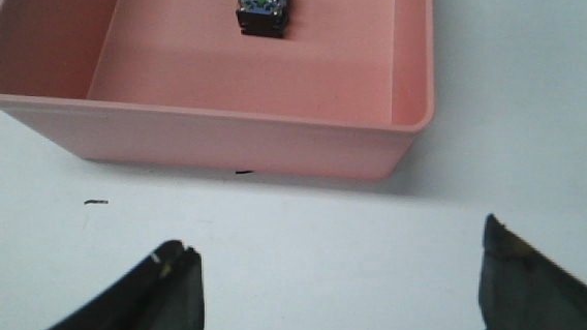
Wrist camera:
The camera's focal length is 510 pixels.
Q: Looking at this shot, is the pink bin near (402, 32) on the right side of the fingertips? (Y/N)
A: Y
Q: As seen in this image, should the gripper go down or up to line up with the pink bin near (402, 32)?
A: up
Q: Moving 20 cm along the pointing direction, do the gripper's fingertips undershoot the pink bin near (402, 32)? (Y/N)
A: Y
